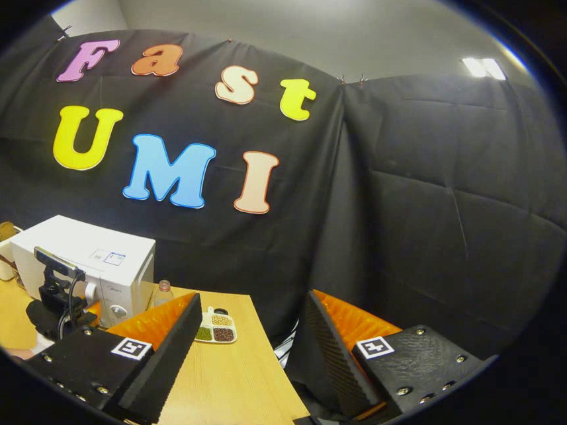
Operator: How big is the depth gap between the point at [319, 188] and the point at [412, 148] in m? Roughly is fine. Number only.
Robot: 0.39
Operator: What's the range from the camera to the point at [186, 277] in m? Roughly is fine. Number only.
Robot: 0.83
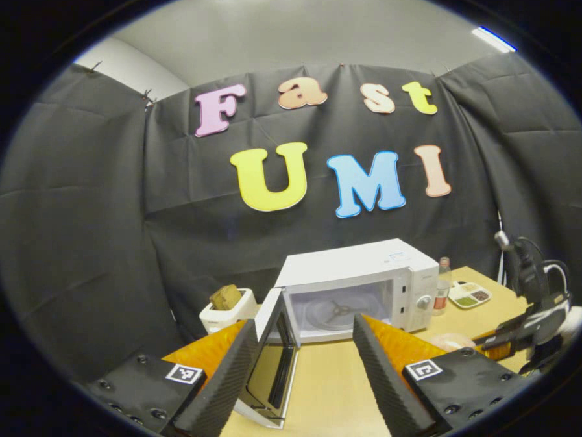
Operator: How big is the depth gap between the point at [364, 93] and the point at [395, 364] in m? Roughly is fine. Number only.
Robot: 0.86
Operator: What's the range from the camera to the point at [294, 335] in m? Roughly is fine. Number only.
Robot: 0.53
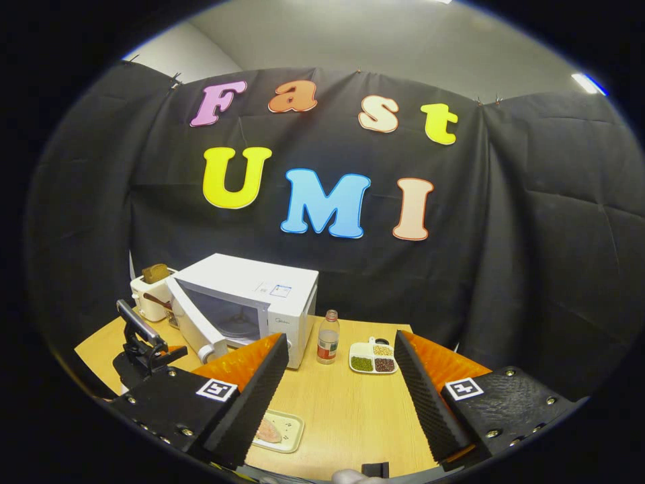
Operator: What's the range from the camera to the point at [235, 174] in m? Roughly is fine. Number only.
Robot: 0.85
